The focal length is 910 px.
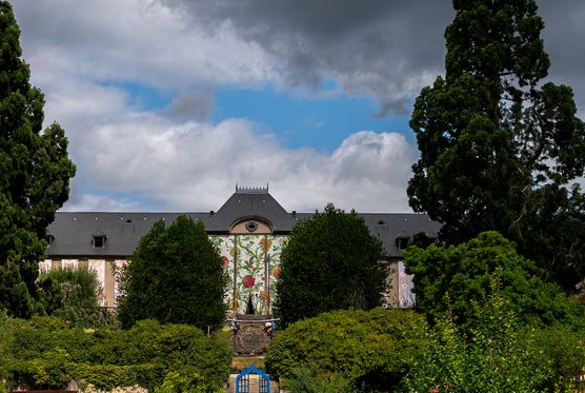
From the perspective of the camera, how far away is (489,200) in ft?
123

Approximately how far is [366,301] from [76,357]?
20395mm

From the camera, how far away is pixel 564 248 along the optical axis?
37.9m

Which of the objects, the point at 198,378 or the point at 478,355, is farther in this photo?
the point at 198,378

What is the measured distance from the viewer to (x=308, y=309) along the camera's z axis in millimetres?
49947

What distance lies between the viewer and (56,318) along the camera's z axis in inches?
1411

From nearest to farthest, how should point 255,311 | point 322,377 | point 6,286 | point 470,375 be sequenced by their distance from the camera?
point 470,375 < point 322,377 < point 6,286 < point 255,311

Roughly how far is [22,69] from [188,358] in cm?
1459

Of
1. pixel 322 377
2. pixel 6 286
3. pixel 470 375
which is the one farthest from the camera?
pixel 6 286

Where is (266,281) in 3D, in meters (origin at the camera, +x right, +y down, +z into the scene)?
(-1.88, 6.24, 66.55)

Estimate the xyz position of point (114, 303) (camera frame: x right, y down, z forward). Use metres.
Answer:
(-13.74, 8.27, 70.23)

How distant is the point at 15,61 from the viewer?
38.4m

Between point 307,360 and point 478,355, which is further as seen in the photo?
point 307,360

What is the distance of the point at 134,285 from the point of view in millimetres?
51031

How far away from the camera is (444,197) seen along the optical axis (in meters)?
39.1

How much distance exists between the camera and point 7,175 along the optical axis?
36869 millimetres

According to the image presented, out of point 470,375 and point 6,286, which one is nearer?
point 470,375

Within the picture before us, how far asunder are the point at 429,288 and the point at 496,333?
2127cm

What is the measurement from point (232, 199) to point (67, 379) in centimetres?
3762

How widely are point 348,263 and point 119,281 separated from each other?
25.6 metres

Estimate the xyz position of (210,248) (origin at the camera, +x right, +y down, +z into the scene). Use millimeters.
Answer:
(-4716, 2983, 52608)

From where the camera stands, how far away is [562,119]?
129 feet

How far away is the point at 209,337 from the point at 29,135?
1139cm
